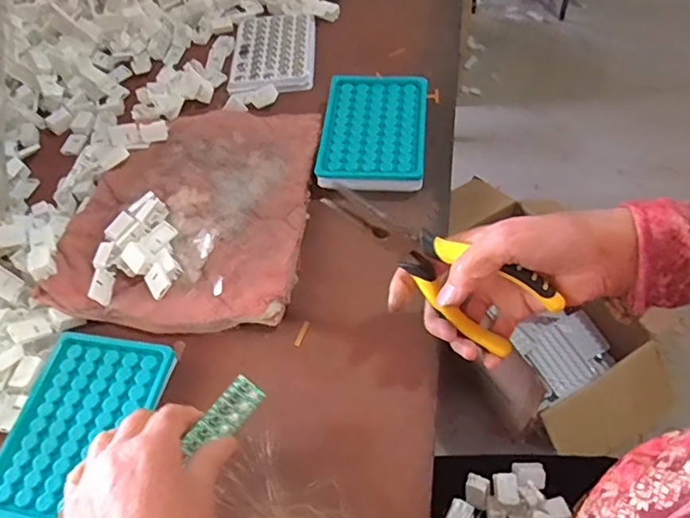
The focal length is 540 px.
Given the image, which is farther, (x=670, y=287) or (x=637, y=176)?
(x=637, y=176)

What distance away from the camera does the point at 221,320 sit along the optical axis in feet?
1.392

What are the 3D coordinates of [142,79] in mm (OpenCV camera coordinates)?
(-235, -209, 630)

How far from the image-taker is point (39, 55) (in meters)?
0.597

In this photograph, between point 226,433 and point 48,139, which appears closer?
point 226,433

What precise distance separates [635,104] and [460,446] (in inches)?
41.38

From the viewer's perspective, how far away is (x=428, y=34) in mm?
651

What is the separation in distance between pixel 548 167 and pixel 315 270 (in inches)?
44.81

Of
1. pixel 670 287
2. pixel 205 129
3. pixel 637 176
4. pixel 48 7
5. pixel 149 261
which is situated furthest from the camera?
pixel 637 176

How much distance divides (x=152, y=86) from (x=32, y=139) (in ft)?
0.452

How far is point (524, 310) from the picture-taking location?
374 millimetres

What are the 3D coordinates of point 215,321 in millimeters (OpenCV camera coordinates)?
(-101, 49, 423)

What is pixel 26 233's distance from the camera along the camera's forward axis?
1.511 feet

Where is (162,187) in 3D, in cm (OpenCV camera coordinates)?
(-17.3, -6.7, 51.5)

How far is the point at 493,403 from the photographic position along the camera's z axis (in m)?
1.058

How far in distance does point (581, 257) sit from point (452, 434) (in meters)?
0.835

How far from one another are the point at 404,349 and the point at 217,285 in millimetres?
158

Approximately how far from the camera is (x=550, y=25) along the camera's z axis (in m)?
1.720

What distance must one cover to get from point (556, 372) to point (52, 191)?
0.922m

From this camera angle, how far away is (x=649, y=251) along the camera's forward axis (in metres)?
0.314

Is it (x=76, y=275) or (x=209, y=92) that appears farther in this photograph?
(x=209, y=92)

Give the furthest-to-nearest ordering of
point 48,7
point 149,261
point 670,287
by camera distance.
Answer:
point 48,7 → point 149,261 → point 670,287

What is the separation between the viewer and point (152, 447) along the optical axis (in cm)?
28.5
